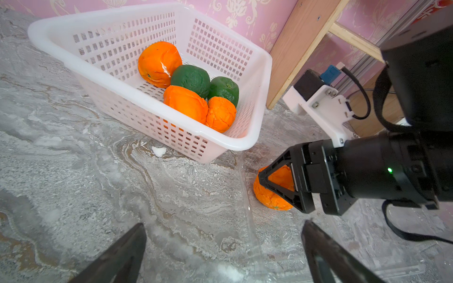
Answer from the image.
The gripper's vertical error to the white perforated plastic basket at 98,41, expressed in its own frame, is 10.1 cm up.
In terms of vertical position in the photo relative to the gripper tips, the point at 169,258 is further down.
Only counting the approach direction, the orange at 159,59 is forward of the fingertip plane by 24.4 cm.
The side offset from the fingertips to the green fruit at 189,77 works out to 5.9 cm to the left.
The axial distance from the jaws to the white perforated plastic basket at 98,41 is 19.6 cm.
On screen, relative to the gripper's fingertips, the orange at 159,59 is higher.
